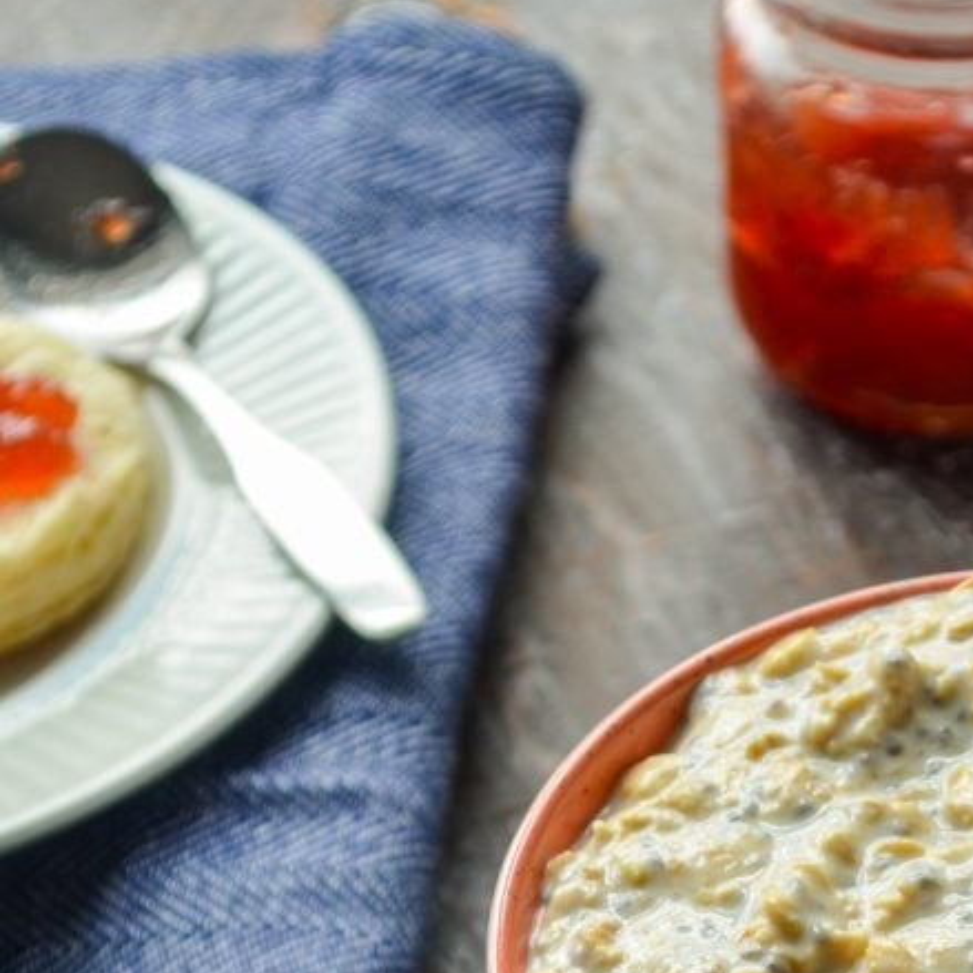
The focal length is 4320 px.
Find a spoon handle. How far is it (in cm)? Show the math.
Position in the image: (302, 506)
Edge pixels: (160, 349), (411, 628)
Size in the image = √((411 - 160)² + (628 - 349)²) = 375 px
Real size ≈ 5.0 cm
Depth = focal length · real size / size in the image = 4320 · 5.0 / 375 = 57.6 cm
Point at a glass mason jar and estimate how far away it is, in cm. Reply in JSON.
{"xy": [947, 94], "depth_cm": 57.8}
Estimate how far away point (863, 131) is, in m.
0.581
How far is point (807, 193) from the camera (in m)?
0.588
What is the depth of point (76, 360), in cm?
59.2
